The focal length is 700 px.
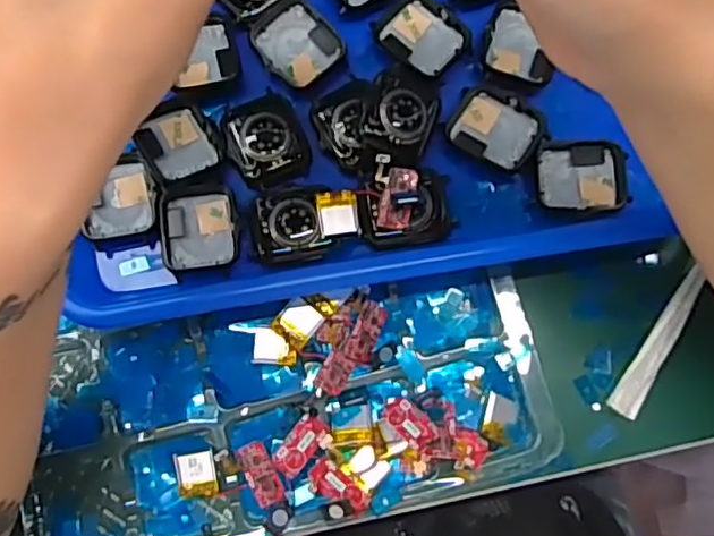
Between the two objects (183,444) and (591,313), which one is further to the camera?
(591,313)

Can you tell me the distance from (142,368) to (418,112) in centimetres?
18.2

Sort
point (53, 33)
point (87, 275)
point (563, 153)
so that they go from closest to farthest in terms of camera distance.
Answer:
1. point (53, 33)
2. point (87, 275)
3. point (563, 153)

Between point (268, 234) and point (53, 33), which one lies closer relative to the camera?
point (53, 33)

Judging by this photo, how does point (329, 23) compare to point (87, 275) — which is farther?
point (329, 23)

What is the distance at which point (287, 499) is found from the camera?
31.8cm

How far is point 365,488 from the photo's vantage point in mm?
314

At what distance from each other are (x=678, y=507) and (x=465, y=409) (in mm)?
495

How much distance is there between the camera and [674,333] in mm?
342

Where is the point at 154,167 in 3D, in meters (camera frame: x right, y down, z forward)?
(-0.095, -0.047, 0.322)

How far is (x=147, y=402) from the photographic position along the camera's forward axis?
1.076ft

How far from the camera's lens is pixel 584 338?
0.354 m

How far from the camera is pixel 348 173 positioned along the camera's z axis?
34.3 cm

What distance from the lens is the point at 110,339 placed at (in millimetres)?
329

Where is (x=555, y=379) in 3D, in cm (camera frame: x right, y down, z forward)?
(9.6, 5.4, 34.4)

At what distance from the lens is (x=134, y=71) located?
0.152 metres

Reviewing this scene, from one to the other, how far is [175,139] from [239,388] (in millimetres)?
125

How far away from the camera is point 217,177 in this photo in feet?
1.093

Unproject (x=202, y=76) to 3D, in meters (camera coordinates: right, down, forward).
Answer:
(-0.077, -0.095, 0.345)

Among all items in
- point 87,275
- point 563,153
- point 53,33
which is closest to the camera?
point 53,33

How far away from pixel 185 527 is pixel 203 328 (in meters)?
0.094

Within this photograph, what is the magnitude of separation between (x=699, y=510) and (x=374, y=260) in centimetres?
55.5

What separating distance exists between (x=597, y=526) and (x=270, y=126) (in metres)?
0.330
